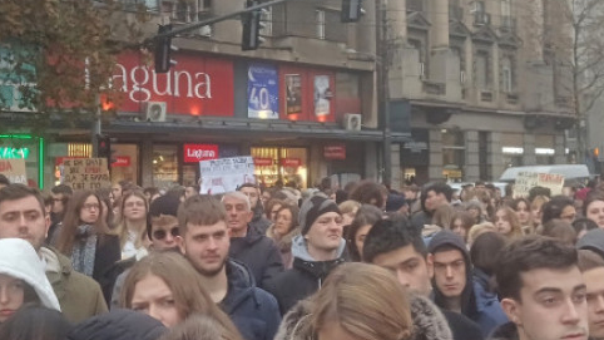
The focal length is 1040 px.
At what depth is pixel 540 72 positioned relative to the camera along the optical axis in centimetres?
4654

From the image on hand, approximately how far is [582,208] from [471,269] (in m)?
7.01

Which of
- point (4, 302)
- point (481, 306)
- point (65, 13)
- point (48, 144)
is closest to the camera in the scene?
point (4, 302)

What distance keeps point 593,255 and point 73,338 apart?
2.45m

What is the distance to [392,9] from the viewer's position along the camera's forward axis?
3763 centimetres

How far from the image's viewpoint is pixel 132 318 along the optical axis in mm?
3206

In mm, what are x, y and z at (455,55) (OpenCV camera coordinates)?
(6167, -4581, 41474)

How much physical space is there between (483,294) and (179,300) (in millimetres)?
2614

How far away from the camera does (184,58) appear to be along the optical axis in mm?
30684

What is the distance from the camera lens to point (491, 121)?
43610mm

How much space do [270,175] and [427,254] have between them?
28860mm

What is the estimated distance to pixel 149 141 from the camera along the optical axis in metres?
30.8

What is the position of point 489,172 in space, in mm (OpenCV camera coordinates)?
(7820, 95, 43400)

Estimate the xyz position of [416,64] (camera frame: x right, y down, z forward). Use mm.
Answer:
(4344, -3988, 39125)

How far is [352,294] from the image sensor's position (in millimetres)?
3370

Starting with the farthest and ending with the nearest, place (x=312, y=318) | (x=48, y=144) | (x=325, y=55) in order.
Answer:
(x=325, y=55), (x=48, y=144), (x=312, y=318)

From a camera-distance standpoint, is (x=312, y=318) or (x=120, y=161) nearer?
(x=312, y=318)

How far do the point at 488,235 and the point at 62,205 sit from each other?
5.97m

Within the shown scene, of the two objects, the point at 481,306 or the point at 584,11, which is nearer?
the point at 481,306

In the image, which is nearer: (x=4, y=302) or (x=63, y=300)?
(x=4, y=302)

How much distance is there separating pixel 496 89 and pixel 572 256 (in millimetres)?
40657

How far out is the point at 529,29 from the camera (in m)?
43.7

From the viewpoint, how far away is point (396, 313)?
3307mm
